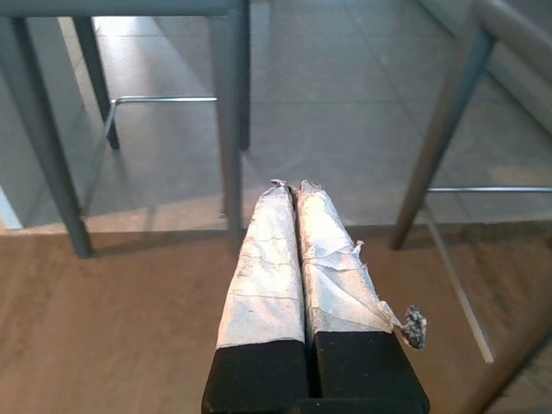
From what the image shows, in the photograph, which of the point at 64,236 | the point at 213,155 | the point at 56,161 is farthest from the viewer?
the point at 213,155

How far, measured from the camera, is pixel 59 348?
2.483 ft

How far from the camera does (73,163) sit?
115.9cm

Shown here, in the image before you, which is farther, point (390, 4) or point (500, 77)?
point (390, 4)

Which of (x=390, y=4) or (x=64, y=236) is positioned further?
(x=390, y=4)

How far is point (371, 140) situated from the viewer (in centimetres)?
130.8

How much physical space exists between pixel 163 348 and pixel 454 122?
0.667 metres

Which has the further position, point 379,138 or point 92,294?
point 379,138

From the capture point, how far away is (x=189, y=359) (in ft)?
2.494

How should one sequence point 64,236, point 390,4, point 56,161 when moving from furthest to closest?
point 390,4
point 64,236
point 56,161

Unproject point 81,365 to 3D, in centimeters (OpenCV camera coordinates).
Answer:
(-36.0, 29.3, 73.6)

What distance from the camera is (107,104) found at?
1105 mm

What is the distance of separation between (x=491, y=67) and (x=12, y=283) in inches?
67.18

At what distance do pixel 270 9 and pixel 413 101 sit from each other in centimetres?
102.1

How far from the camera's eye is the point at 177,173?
45.09 inches

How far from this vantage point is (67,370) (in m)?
0.728

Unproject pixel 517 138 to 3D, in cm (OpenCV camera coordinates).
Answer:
(75.5, -21.2, 133.6)

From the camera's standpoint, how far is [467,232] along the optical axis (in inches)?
40.78

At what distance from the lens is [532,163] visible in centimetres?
124.5

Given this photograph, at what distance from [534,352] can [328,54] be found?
1.477 m

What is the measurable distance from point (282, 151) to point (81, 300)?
69.2 cm

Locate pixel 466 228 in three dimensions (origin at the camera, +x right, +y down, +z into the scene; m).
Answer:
(0.472, 0.055, 1.047)

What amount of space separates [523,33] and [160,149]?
3.131 ft
